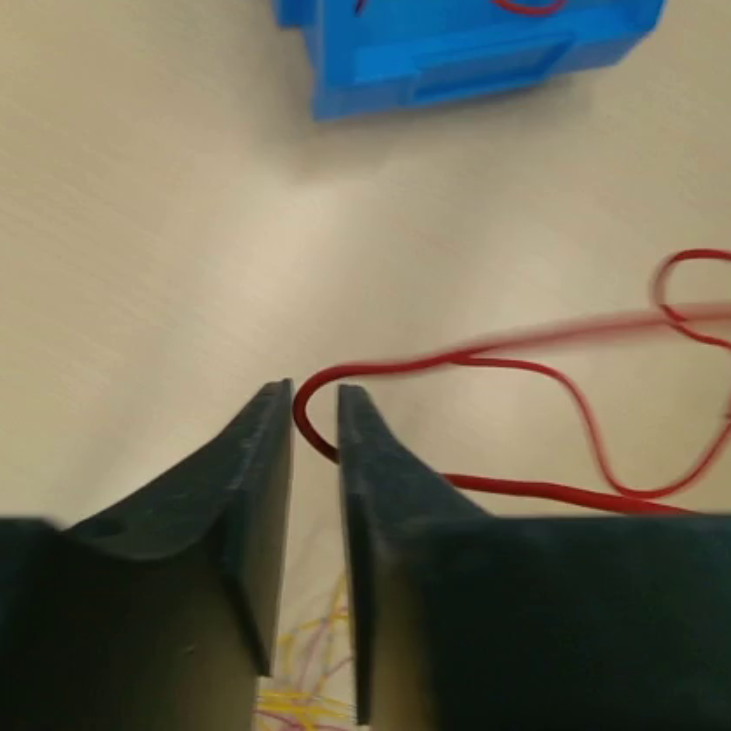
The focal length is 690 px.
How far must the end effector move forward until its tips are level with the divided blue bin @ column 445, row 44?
6.9 inches
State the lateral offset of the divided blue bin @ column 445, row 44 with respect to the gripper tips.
1.9 inches right
